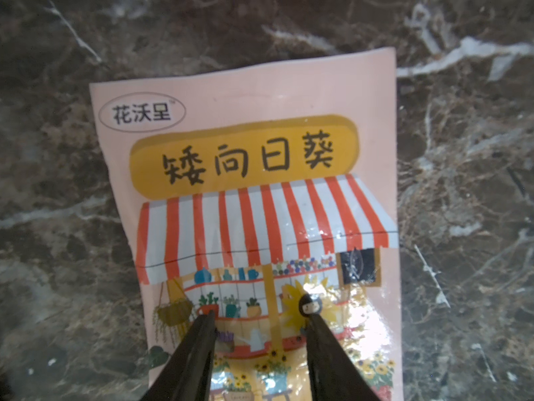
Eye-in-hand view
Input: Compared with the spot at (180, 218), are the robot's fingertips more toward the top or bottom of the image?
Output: Bottom
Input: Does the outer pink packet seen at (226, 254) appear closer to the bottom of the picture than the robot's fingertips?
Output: No
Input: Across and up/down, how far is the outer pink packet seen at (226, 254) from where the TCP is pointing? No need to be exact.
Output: Left by 1 centimeter and up by 3 centimeters
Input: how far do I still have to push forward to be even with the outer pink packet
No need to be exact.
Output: 1 centimeter
